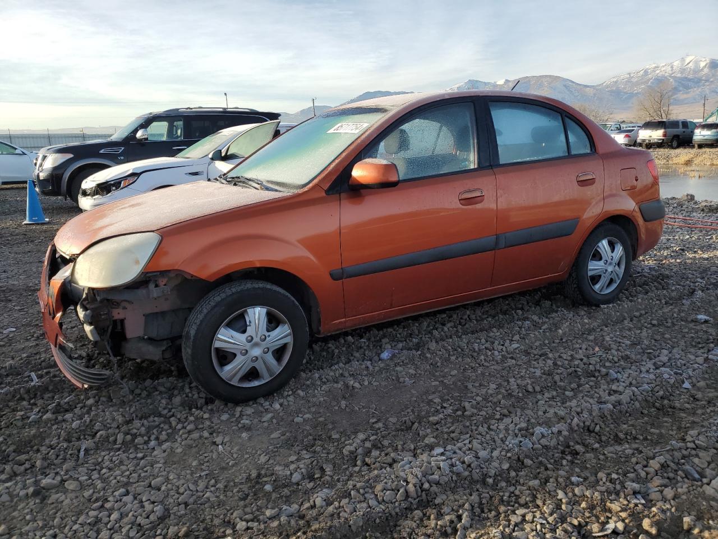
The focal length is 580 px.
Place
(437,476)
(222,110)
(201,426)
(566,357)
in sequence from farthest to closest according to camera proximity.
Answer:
(222,110)
(566,357)
(201,426)
(437,476)

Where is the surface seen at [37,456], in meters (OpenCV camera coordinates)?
(-1.57, 0.91, 2.84)

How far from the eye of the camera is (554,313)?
4633 millimetres

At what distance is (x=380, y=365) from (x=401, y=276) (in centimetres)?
60

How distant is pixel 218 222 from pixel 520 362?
2.11m

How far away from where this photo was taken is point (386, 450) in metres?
2.84

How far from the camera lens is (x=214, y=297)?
10.4 feet

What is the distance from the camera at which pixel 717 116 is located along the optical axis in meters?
37.5

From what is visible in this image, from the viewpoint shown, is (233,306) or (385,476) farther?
(233,306)

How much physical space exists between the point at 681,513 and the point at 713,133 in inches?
1307

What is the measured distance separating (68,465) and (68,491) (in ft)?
0.69

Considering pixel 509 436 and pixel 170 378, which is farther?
pixel 170 378

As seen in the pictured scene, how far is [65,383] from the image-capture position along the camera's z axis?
3.56 metres

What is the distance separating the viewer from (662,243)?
718 centimetres

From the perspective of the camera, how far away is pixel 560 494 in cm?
246

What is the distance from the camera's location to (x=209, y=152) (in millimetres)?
8203

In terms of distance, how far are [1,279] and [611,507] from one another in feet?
20.1

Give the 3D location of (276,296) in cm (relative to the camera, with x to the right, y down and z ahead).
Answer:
(-47, 15, 327)

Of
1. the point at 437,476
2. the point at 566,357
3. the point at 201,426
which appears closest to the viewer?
the point at 437,476

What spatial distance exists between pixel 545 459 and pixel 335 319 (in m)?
1.49

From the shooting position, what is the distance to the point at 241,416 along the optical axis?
3.22m

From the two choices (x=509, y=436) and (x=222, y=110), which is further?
(x=222, y=110)

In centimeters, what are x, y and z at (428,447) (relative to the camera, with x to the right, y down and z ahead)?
(34, 87, 284)
